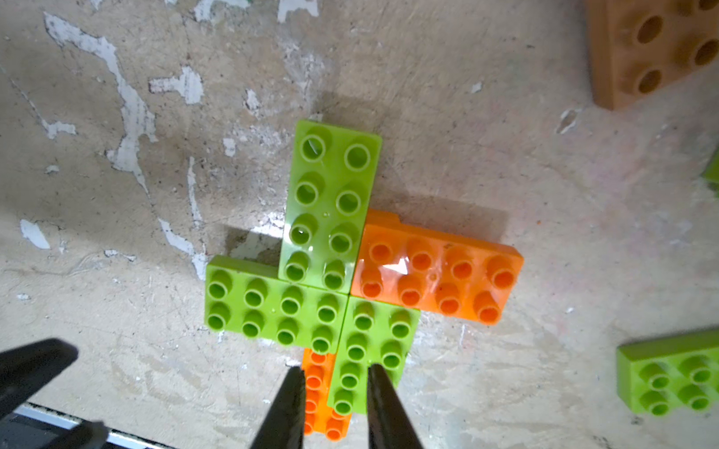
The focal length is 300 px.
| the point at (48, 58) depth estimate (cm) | 11.3 |
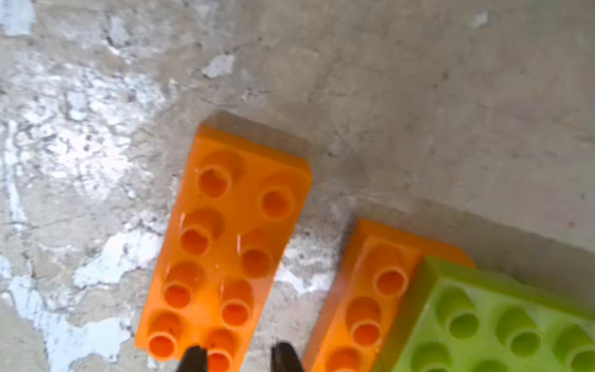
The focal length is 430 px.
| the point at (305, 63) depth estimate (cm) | 10.9 |
